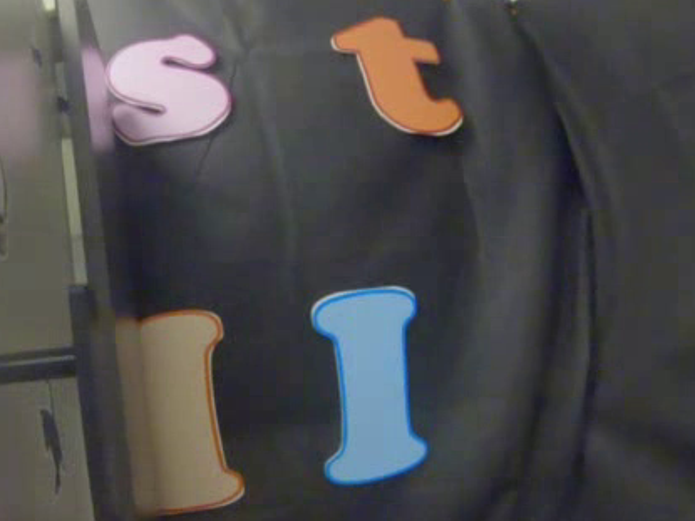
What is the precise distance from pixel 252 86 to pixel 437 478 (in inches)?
25.31

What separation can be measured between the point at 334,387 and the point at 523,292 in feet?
1.079

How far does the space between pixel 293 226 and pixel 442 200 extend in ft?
0.766

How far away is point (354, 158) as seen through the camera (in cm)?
73.6

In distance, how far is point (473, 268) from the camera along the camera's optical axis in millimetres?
756

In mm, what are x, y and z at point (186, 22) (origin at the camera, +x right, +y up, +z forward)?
(-189, 404, 703)

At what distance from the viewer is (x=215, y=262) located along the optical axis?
2.058 ft

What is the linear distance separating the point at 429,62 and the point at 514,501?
2.485 ft

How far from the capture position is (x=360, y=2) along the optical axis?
83.0 centimetres

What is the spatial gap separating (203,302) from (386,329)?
0.779ft

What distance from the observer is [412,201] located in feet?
2.473

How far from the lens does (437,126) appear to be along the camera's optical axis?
79.9cm

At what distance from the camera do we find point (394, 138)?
0.771 meters

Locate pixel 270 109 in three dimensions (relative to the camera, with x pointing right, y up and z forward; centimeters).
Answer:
(-8.7, 23.2, 70.8)

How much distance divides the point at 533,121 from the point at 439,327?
1.463 feet

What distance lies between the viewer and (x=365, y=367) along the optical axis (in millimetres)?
672

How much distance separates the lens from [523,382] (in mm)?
741

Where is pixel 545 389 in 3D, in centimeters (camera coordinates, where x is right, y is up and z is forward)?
(30.9, -18.8, 75.2)
